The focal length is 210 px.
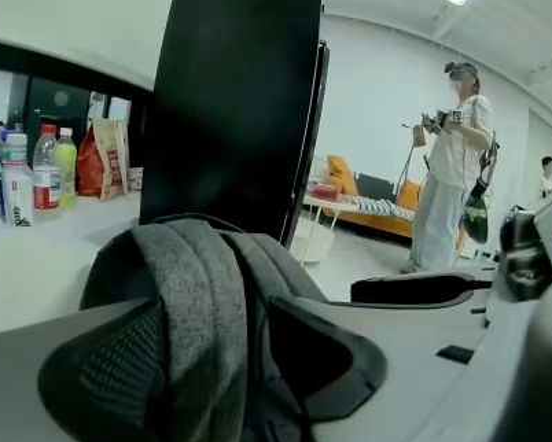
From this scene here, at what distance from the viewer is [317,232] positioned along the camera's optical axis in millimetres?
1446

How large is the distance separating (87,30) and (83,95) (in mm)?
710

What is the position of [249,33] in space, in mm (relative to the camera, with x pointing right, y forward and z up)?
(-32, 312, 366)

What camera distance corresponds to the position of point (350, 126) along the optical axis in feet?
8.01

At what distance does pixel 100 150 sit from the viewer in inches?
17.01

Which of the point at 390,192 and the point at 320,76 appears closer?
the point at 320,76

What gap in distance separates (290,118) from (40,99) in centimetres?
114.4

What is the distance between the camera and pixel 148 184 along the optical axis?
0.42 m

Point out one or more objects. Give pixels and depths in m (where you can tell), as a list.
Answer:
- person (453, 170)
- bag (105, 162): 0.454 m
- grey shoulder strap (201, 321)
- tall black panel (240, 103): 0.358 m

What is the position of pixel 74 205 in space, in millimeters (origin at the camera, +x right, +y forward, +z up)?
(-537, 395, 27)

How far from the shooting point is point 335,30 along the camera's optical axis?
2083 millimetres

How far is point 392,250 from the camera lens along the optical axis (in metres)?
2.15

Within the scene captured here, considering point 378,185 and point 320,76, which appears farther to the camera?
point 378,185

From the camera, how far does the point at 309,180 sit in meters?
2.48

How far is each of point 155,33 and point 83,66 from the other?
346 millimetres

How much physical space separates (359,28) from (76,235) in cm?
342.4

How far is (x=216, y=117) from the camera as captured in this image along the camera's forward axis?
1.205 feet

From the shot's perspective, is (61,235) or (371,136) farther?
(371,136)
